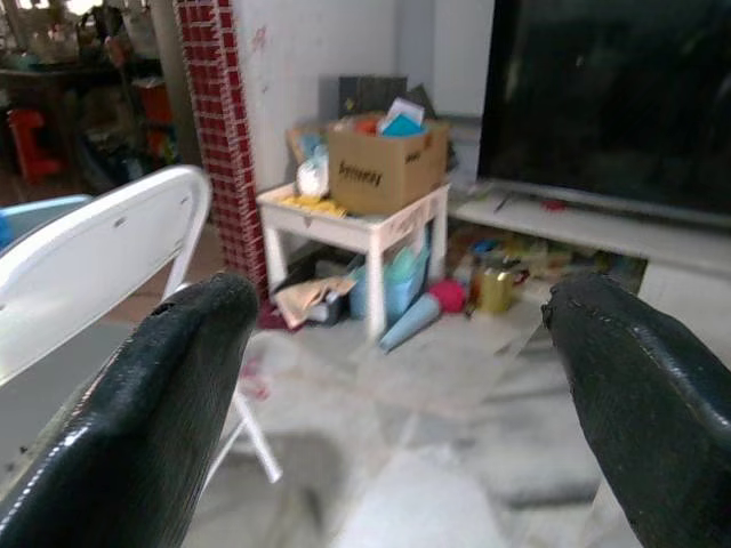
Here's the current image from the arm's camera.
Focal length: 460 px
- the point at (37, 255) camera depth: 0.420m
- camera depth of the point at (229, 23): 1.268m
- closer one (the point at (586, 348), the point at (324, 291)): the point at (586, 348)
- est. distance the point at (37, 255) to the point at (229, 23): 1.076m
